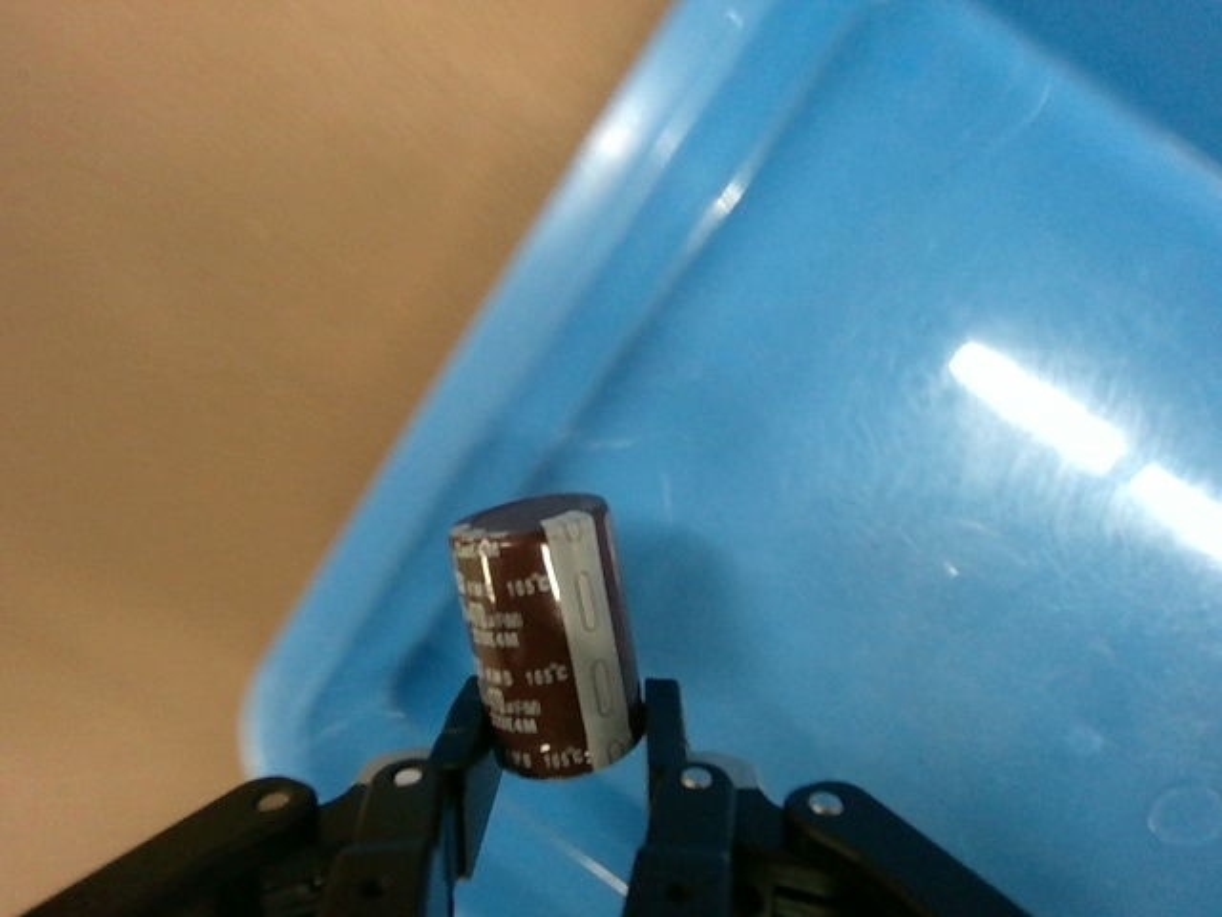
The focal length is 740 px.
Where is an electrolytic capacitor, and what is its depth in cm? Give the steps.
Pixel: (545, 631)
Endpoints: (523, 499), (574, 775)
Size in pixels = sqrt((574 - 523)^2 + (775 - 499)^2) = 281 px
Real size: about 4.8 cm
Depth = focal length * real size / size in pixels = 740 * 4.8 / 281 = 12.6 cm
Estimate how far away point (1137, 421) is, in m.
0.16
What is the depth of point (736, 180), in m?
0.16
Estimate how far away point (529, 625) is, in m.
0.12
